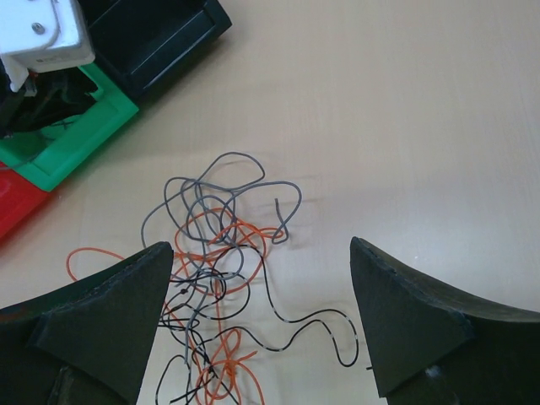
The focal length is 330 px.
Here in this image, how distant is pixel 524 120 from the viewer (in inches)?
9.89

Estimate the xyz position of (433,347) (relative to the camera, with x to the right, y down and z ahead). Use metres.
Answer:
(0.036, 0.031, 0.073)

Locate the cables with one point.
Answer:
[215,254]

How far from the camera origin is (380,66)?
0.291 m

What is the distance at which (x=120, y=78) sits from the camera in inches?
11.74

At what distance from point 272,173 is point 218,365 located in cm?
16.2

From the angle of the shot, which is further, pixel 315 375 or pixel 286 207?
pixel 286 207

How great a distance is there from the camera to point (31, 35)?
0.596 feet

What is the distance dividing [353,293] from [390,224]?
60mm

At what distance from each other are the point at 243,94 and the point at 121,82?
0.364ft

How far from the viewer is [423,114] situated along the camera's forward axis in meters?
0.271

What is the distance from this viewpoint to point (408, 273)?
100mm

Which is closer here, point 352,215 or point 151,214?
point 352,215

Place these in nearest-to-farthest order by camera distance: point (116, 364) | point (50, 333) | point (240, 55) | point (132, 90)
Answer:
point (50, 333)
point (116, 364)
point (132, 90)
point (240, 55)

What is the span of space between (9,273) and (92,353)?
33.3 cm

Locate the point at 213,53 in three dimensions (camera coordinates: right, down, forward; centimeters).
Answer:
(-6.0, -15.5, 33.9)

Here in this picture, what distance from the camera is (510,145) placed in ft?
0.818

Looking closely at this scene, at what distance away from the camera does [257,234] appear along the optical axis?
28.0 centimetres
